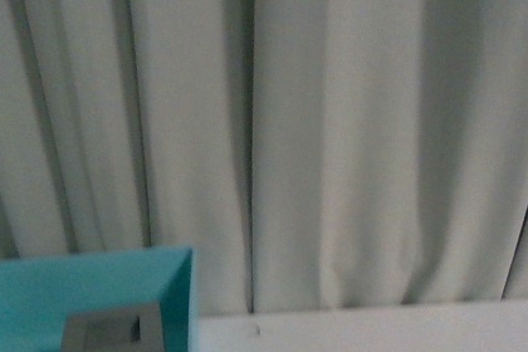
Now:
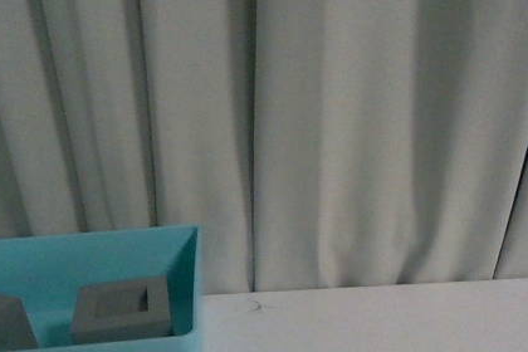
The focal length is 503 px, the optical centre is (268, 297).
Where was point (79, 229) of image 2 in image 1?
[68, 247]
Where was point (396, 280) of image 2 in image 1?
[401, 301]
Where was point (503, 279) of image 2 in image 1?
[513, 300]
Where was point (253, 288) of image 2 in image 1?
[251, 309]
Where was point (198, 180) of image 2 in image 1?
[193, 198]
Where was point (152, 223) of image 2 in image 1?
[145, 240]
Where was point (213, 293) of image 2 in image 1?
[209, 315]
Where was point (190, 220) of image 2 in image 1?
[185, 238]
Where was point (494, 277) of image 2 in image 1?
[504, 296]
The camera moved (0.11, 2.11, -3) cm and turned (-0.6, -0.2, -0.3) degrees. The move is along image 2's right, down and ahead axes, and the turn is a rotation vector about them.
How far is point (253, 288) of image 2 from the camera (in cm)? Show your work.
Same point in image 1: (251, 309)
Lens distortion: small
Corrected for the turn = (251, 309) rotated by (0.6, 0.2, 0.3) degrees = (253, 304)
Disparity in y = 304 - 288 = 16 px
Pixels from centre = 304 - 297 = 7 px
Depth = (focal length · move down - pixels from centre · move ahead) / disparity = (503 · 2.11 - 7 · (-3)) / 16 = (1061.33 - (-21)) / 16 = 1082.33 / 16 = 67.6 cm
